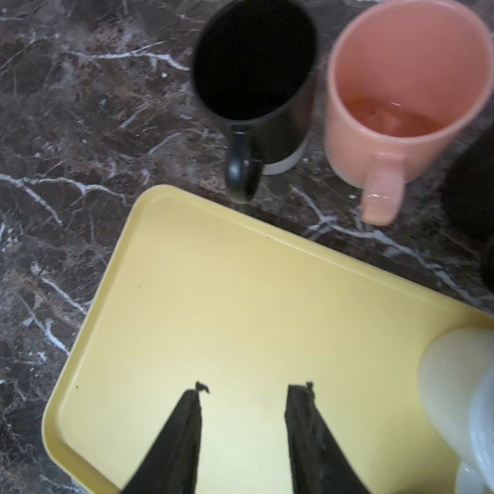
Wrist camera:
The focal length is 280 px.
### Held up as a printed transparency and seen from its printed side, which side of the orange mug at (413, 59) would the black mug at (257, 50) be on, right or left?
left

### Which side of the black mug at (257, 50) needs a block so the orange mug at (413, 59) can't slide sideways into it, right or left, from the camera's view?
right

